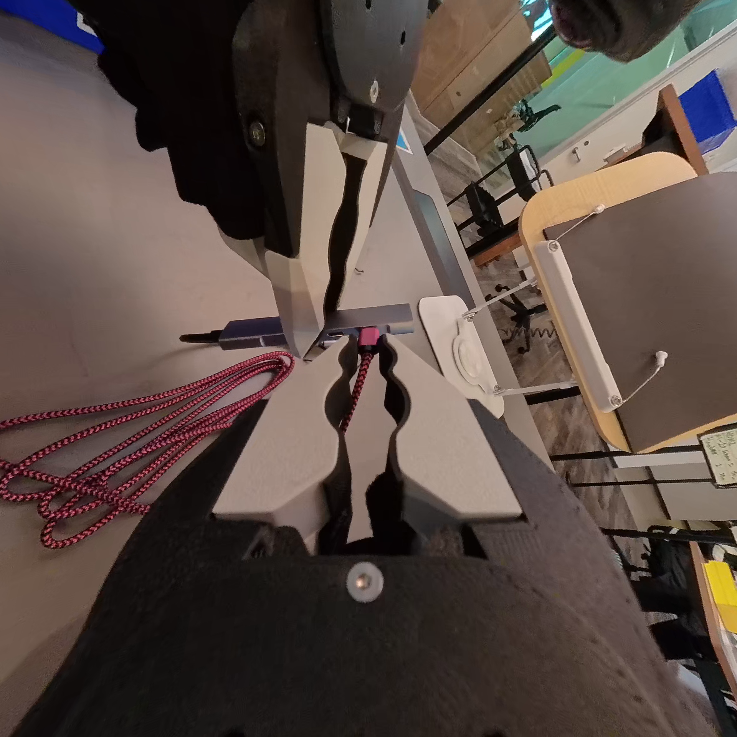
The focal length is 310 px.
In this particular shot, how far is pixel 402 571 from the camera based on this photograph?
0.051 meters

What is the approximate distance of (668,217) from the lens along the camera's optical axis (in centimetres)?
38.4

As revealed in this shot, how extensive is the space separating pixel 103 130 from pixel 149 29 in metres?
0.206

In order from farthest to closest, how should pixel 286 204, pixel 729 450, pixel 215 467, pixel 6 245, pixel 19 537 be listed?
pixel 729 450 > pixel 6 245 > pixel 19 537 > pixel 286 204 > pixel 215 467

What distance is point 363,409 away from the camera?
1.053 feet

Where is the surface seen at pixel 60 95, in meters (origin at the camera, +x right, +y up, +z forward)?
(-0.209, 0.185, 0.210)

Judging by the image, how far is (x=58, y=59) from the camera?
215 mm

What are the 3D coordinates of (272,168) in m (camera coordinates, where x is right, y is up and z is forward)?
(-0.028, 0.058, 0.090)

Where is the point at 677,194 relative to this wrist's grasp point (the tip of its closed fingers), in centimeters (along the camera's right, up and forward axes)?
(38.6, 20.3, 23.5)

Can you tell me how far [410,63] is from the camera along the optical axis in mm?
123

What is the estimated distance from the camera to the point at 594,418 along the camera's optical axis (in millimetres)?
371

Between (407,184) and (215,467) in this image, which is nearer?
(215,467)

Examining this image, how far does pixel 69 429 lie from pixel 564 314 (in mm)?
449

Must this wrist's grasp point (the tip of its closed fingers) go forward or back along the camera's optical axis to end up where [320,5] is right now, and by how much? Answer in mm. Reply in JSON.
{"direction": "back", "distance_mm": 75}

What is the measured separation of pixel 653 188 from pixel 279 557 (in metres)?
0.562

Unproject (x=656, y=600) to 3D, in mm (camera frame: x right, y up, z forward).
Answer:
(1736, -1399, 1864)

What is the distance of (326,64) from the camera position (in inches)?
3.49

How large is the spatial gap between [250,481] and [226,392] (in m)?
0.172

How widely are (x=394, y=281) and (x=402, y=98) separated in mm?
308

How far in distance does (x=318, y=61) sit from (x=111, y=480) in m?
0.213

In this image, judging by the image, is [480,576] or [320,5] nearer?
[480,576]

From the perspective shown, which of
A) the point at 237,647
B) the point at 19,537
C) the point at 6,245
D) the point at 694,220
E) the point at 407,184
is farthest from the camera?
the point at 407,184

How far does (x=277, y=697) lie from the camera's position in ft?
0.127

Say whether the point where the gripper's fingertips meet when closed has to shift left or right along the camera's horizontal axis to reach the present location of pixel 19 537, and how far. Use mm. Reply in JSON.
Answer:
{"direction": "left", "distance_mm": 162}

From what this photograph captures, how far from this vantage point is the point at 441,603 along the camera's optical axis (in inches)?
1.85

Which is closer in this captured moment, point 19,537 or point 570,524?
point 570,524

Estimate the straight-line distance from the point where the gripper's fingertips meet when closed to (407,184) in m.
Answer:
0.528
